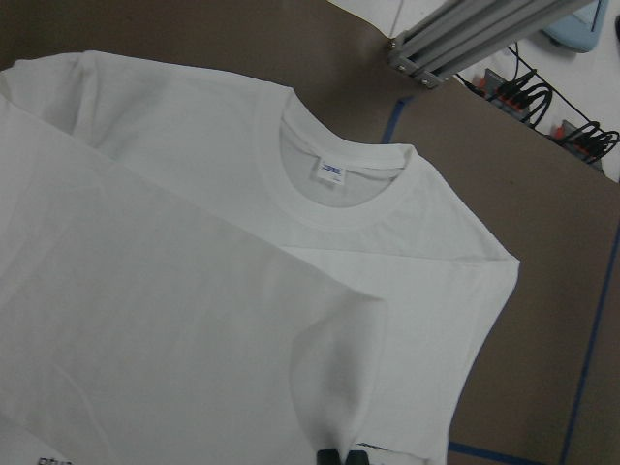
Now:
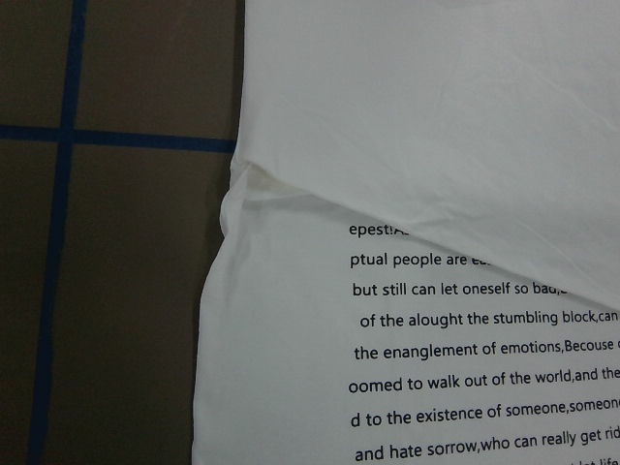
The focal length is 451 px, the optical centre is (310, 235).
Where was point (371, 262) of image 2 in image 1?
out of view
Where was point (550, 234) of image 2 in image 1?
out of view
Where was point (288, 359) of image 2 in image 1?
out of view
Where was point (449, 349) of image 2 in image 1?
out of view
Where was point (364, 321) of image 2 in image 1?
out of view
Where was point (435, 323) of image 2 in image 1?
out of view
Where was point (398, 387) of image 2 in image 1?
out of view
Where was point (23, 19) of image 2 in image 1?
out of view
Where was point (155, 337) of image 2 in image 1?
out of view
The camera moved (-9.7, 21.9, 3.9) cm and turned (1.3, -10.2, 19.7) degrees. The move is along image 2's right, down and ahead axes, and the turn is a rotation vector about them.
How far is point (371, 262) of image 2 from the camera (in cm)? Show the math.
In image 1: out of view, so can't triangulate
Estimated depth ~ 33.2 cm
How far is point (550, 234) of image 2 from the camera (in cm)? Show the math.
In image 1: out of view, so can't triangulate
Estimated depth ~ 36.6 cm
